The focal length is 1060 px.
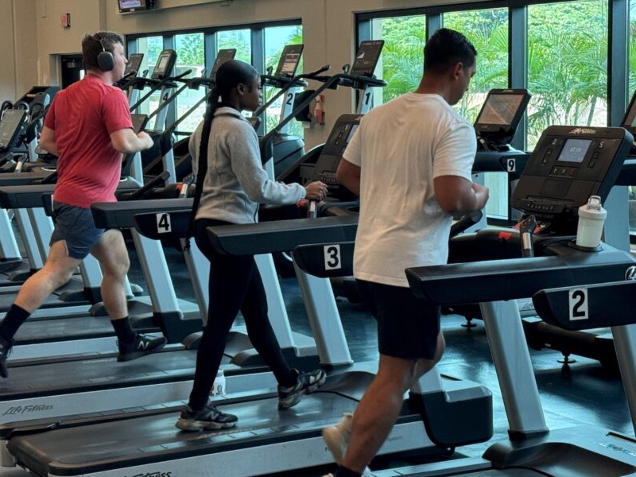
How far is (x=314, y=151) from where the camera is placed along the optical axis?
5.63 metres

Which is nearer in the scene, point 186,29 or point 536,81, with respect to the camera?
point 536,81

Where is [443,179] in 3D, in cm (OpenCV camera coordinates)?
(32, -15, 266)

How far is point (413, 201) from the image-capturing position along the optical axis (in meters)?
2.74

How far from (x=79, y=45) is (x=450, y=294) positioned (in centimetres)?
1283

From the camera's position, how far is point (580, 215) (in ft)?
9.81

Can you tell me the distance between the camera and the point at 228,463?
11.0ft

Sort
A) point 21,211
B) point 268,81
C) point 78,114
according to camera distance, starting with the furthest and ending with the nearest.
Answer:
point 21,211
point 268,81
point 78,114

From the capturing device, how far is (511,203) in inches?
138

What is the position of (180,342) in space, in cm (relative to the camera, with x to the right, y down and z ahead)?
(-68, 51, 524)

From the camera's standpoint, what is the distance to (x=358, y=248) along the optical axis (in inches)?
114

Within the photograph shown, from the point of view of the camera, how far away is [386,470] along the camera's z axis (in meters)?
3.36

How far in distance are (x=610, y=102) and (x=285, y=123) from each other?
325cm

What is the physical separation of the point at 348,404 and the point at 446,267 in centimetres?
125

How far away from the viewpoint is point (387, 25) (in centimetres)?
945

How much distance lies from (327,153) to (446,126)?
6.42 feet

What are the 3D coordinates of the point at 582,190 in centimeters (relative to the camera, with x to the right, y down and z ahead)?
(81, -15, 323)

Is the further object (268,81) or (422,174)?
(268,81)

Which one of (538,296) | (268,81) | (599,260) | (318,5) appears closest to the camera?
(538,296)

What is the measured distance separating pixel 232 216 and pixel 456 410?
1.00 metres

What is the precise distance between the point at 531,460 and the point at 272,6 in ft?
25.8

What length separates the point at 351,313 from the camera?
6.31m

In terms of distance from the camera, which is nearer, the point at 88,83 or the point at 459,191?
the point at 459,191
